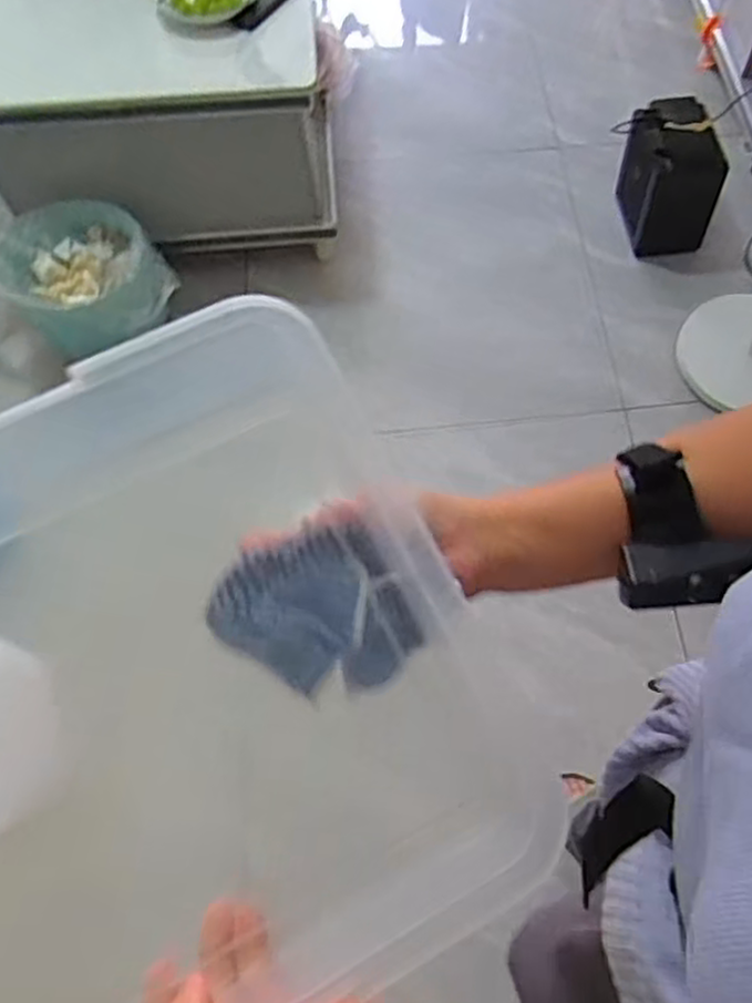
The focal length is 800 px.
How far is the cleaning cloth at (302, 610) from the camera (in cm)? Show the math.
Edges: (211, 634), (378, 546)
True size ≈ 10.4 cm
Size in pixels = √((378 - 211)² + (634 - 546)²) = 189 px
Depth = focal length × true size / size in pixels = 800 × 10.4 / 189 = 44.0 cm
